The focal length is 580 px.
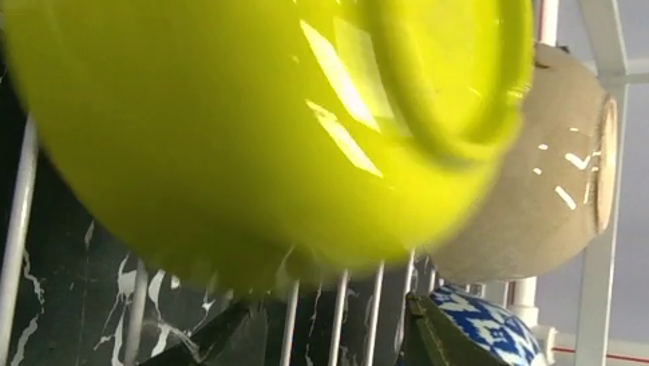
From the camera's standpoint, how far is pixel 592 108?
0.223 m

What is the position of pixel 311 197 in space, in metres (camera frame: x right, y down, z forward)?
(-0.002, 0.002, 0.093)

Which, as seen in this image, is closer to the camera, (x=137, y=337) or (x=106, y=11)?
(x=106, y=11)

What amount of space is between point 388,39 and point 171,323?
128 millimetres

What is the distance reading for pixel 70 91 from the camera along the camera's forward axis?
94 mm

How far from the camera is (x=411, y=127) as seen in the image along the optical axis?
0.098 metres

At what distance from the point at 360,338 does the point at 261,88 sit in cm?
22.4

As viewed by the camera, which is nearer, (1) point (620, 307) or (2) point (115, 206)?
(2) point (115, 206)

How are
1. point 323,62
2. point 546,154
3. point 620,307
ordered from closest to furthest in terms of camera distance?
point 323,62 < point 546,154 < point 620,307

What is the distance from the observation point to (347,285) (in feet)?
0.909

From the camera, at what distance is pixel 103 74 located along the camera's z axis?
91mm

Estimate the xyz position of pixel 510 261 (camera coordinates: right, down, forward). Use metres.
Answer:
(0.076, 0.032, 0.230)

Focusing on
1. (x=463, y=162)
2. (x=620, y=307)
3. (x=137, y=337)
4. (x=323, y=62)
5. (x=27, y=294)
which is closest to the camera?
(x=323, y=62)

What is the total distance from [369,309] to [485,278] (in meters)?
0.074

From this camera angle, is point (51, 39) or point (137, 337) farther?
point (137, 337)

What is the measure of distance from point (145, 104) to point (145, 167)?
0.037ft

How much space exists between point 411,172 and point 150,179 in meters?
0.044

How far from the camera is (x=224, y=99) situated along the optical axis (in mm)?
85

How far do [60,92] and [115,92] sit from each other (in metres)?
0.011

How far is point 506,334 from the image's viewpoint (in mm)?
226

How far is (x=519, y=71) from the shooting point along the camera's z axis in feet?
0.424

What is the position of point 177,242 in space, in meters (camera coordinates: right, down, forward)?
(-0.026, 0.011, 0.105)

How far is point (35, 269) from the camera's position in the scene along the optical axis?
5.74 inches
